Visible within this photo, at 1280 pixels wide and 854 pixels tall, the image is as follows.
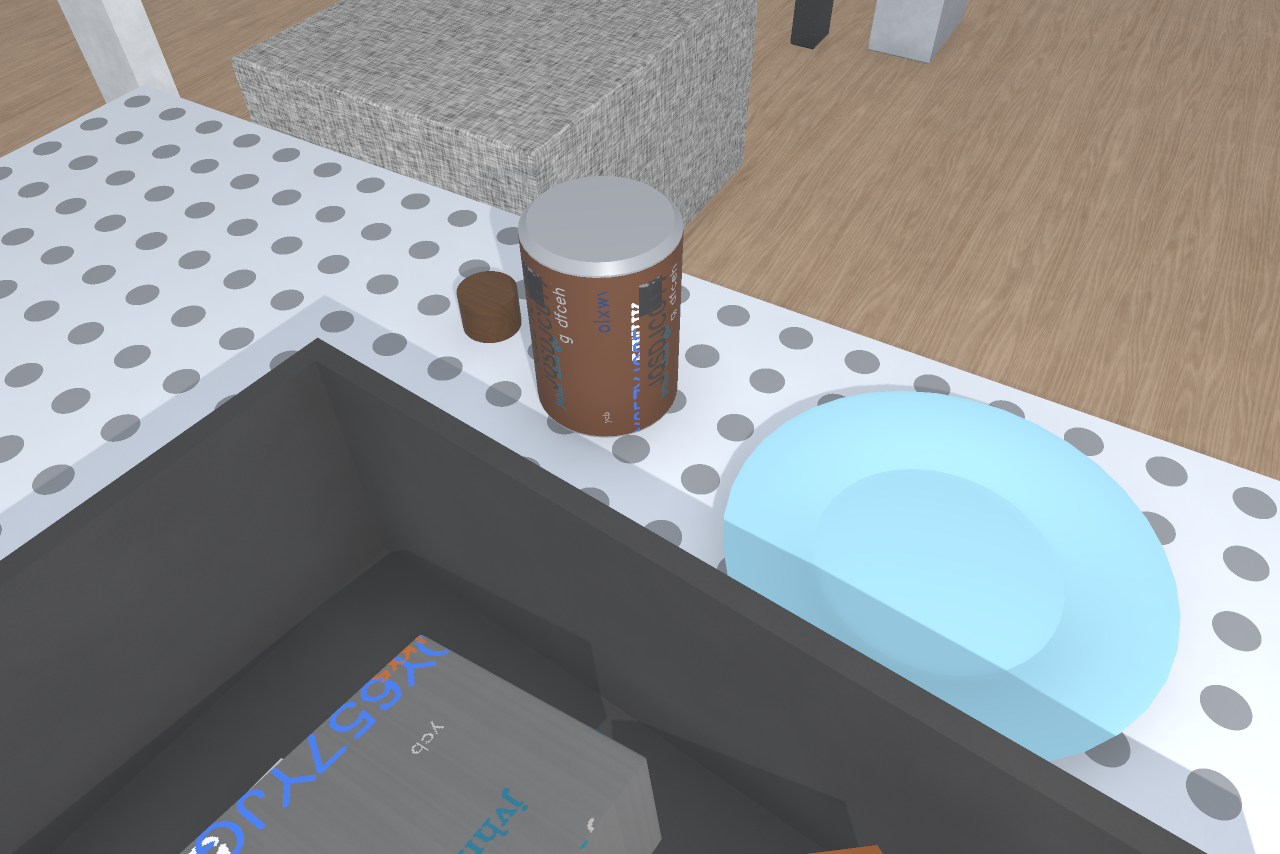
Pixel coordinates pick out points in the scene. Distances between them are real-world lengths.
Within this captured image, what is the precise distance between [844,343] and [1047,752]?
24.3 centimetres

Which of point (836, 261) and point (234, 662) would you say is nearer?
point (234, 662)

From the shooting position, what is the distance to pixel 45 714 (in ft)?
0.951

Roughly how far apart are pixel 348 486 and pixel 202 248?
287mm

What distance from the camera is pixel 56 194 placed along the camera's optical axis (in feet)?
1.986

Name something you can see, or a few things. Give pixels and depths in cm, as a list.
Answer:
- plate [963, 561]: 39.9 cm
- can [603, 302]: 38.5 cm

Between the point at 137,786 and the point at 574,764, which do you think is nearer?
the point at 574,764

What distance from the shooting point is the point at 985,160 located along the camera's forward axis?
1760mm

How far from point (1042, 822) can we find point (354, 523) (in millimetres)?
278

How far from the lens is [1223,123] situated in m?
1.853

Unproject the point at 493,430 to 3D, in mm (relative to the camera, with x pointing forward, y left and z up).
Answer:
(459, 75, -2)

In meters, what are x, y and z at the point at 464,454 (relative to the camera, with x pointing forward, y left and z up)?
(0.294, 0.058, -0.009)

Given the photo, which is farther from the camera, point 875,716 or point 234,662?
point 234,662

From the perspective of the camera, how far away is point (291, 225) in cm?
58.0

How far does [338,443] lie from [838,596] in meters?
0.218

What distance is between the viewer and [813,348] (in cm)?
49.9

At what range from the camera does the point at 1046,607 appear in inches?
15.08

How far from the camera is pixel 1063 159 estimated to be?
1762 mm
